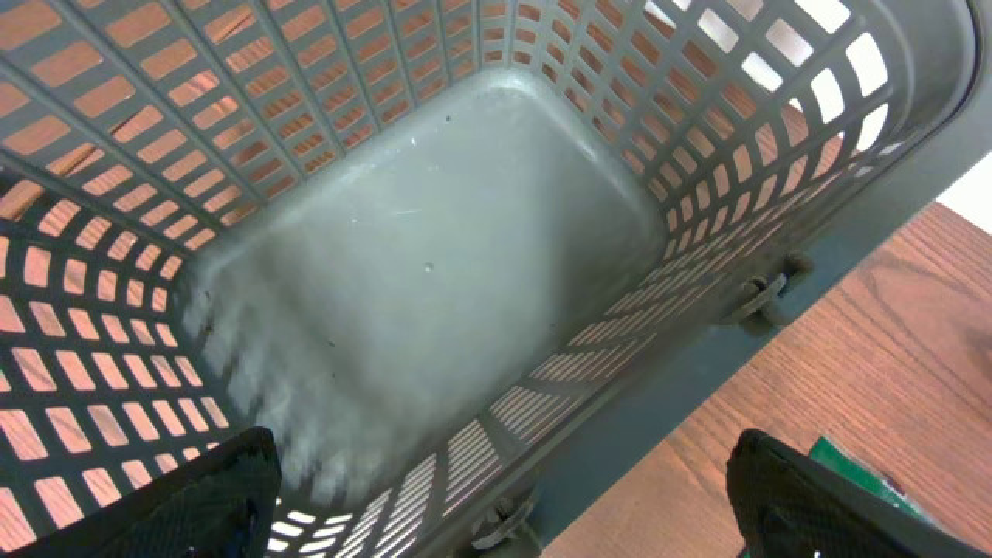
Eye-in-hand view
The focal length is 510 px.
measured fingertip distance to the grey basket @ 546,165 (centimeters)	35.6
